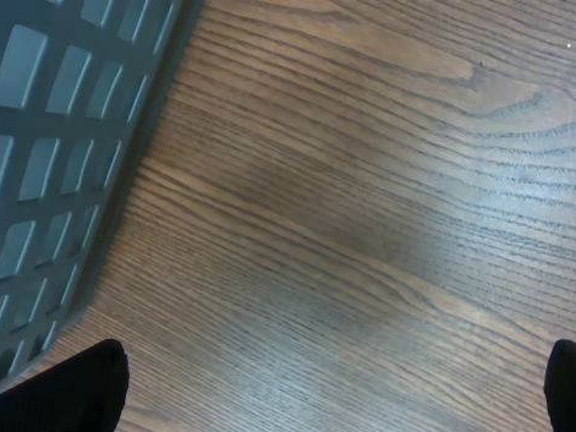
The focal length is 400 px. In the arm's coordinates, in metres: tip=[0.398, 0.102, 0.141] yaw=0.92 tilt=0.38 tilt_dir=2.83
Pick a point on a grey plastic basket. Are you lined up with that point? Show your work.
Grey plastic basket: at (55, 67)
Spot straight below the gripper: (360, 254)
Gap right in the picture ≈ -0.106 m
Gap up in the picture ≈ 0.083 m
Picture right, in the arm's axes = (cos(yaw), sin(yaw)) = (cos(0.92), sin(0.92)) = (0.606, 0.796)
Picture up, in the arm's axes = (-sin(yaw), cos(yaw)) = (-0.796, 0.606)
Move = gap right × picture right + gap up × picture up = -0.106 × (0.606, 0.796) + 0.083 × (-0.796, 0.606) = (-0.130, -0.034) m
Target = tip + move = (0.398, 0.102) + (-0.130, -0.034) = (0.268, 0.068) m
Length of the move = √((-0.130)² + (-0.034)²) = 0.134 m
Lined up (within 0.02 m)? 0.134 ≥ 0.02, so no
